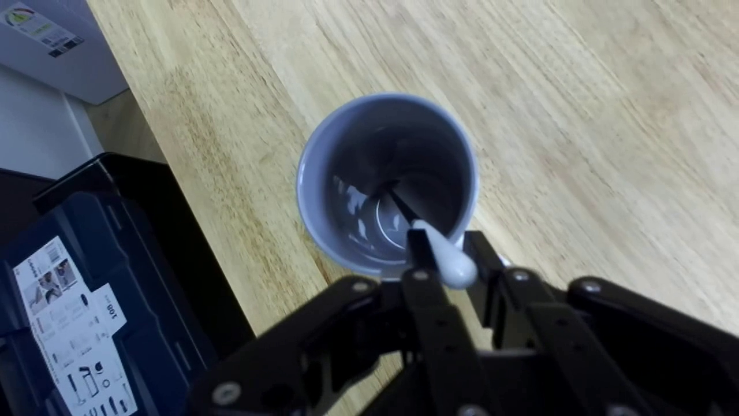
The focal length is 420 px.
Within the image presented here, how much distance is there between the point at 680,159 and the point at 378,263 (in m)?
0.222

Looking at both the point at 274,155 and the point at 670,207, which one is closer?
the point at 670,207

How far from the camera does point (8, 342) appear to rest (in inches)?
25.51

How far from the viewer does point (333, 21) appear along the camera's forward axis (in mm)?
350

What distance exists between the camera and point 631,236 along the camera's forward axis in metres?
0.281

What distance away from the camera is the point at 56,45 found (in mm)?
1019

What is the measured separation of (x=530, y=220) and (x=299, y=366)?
243mm

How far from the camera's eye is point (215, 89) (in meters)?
0.367

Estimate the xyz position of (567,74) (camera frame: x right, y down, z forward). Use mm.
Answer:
(140, -97, 303)

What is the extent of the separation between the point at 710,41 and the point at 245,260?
0.369 m

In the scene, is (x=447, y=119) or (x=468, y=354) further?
(x=447, y=119)

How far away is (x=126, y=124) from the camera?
1.236 m

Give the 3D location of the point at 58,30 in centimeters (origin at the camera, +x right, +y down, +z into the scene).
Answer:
(-72.5, -41.6, 98.0)

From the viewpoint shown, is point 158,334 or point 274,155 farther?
point 158,334

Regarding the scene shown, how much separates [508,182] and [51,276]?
0.679 metres

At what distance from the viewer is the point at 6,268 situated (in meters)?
0.656

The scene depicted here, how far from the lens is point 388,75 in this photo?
333mm

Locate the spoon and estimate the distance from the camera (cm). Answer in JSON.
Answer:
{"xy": [447, 259], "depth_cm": 15.1}
